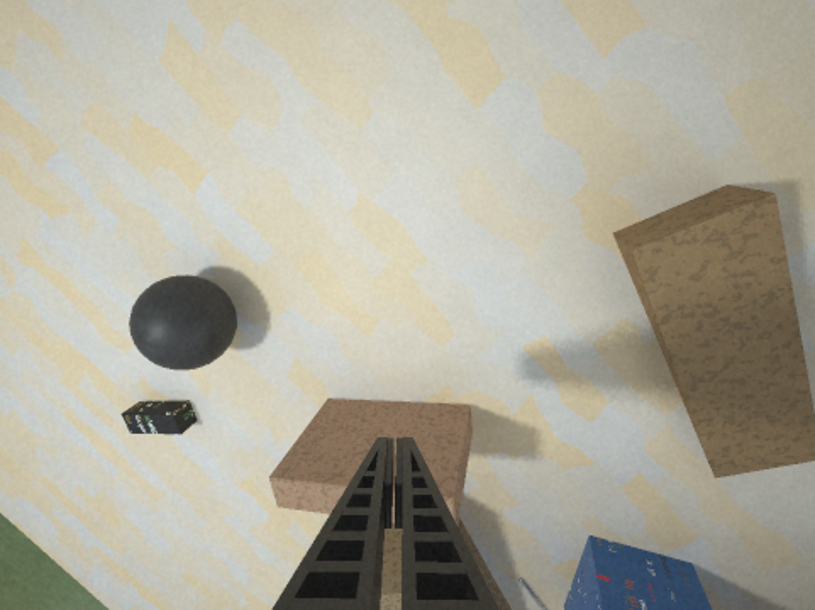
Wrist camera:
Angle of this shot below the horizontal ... 64 degrees
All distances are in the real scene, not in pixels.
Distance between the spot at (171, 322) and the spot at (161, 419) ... 0.123 m
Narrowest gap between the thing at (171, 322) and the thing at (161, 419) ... 0.063 m
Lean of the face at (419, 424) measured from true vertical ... 0 degrees
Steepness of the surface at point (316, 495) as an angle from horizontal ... 0 degrees
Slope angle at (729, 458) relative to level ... 13 degrees
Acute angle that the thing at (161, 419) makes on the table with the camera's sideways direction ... 11 degrees
